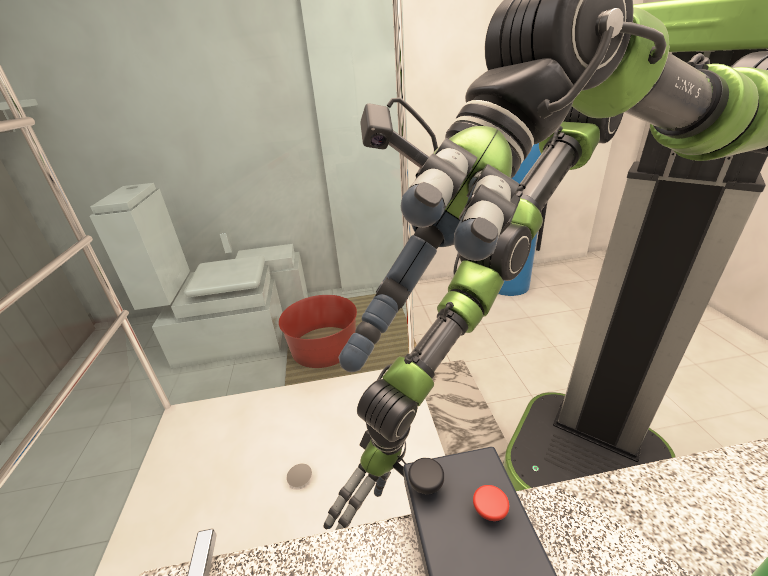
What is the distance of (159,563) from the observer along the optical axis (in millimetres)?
1279

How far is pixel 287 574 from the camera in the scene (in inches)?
18.97

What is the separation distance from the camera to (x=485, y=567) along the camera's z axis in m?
0.433

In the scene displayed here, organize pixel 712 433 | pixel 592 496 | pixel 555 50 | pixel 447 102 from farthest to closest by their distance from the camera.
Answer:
1. pixel 447 102
2. pixel 712 433
3. pixel 592 496
4. pixel 555 50

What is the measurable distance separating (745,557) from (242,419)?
5.735ft

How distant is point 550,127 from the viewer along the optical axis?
264 millimetres

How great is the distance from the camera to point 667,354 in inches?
41.29

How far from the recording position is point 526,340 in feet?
7.218

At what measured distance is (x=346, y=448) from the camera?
1.614m

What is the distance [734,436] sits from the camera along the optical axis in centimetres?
158.4

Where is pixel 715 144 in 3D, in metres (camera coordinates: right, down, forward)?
(0.316, -0.137, 0.363)

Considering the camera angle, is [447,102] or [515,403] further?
[447,102]

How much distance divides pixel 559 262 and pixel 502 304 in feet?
2.612

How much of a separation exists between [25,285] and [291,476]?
1.083m

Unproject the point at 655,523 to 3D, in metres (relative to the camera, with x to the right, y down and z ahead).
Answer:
(0.359, 0.311, 0.504)

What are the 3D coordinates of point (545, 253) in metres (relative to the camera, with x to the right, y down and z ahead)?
(1.251, -0.267, 2.952)

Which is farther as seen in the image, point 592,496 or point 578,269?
point 578,269

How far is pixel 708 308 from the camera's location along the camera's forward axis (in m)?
2.343

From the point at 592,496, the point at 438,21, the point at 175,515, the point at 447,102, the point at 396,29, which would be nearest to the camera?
the point at 592,496

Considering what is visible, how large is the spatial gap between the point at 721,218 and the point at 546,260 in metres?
2.197

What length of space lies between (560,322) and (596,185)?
1.126 meters

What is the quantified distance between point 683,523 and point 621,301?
673 millimetres

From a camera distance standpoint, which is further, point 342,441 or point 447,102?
point 447,102
